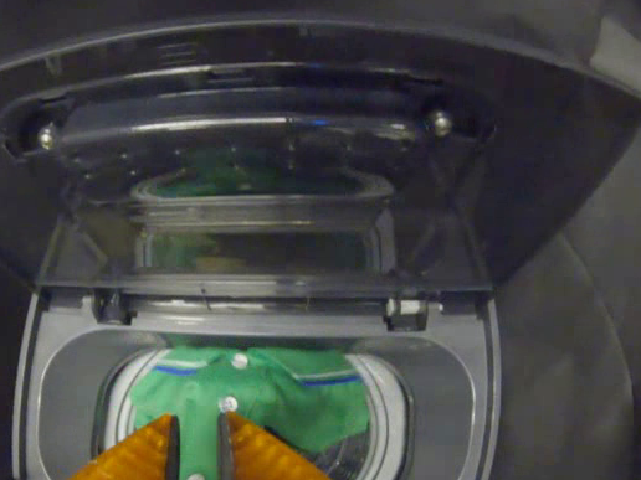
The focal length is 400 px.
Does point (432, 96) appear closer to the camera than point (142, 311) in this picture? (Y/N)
Y
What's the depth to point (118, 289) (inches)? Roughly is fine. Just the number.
11
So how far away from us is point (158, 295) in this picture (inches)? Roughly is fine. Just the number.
11
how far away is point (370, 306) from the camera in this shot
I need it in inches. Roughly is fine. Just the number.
11
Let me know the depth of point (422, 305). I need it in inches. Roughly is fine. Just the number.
11
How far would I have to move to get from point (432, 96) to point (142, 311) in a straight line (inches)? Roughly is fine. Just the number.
10
